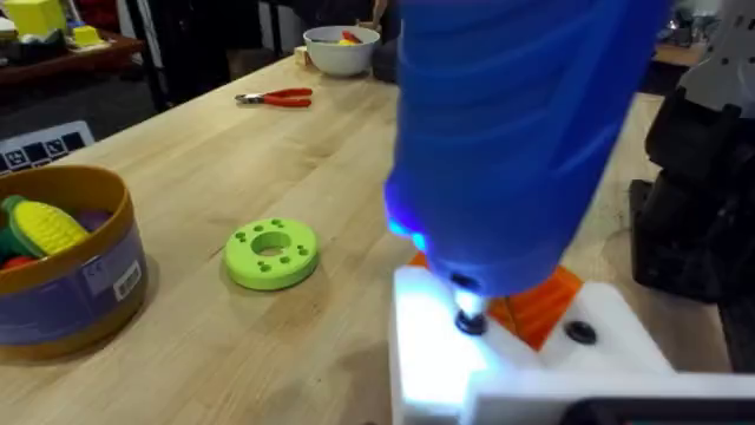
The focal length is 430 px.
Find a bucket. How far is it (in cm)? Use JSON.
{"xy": [65, 266], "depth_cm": 28.6}
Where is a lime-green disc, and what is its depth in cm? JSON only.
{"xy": [271, 250], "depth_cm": 42.8}
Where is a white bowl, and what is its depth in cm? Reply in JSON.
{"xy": [342, 50], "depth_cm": 80.9}
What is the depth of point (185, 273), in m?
0.406
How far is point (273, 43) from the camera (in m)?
2.520
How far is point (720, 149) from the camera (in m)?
0.358
